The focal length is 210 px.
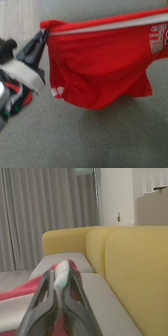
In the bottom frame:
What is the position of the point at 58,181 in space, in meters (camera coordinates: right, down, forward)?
(-0.439, -1.195, 3.593)

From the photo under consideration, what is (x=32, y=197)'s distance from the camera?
3572mm

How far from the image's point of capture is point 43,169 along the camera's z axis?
3.55 m

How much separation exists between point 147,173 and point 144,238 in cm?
102.4

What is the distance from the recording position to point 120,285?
1.15 m

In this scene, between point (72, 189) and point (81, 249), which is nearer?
point (81, 249)

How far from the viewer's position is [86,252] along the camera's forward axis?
9.257 feet

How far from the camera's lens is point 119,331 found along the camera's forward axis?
74.3 centimetres

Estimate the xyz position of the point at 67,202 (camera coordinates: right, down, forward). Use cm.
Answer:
(-28.4, -85.5, 364.0)

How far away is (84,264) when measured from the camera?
2.02m

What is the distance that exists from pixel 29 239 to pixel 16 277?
819mm

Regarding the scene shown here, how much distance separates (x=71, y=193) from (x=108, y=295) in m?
2.83

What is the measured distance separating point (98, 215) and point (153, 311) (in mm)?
3118

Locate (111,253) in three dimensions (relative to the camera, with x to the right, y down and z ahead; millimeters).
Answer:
(172, 9, 1366)

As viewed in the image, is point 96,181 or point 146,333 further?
point 96,181

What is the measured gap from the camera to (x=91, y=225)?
371.5 cm

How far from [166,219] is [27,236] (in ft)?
9.02

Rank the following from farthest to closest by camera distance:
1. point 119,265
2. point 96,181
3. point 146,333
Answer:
point 96,181
point 119,265
point 146,333

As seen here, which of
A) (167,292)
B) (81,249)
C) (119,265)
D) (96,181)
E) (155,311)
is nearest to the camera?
(167,292)

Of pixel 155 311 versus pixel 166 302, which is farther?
pixel 155 311

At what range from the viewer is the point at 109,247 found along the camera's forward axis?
1435 mm

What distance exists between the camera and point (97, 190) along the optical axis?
3534 millimetres

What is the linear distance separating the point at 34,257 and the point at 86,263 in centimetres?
183.1
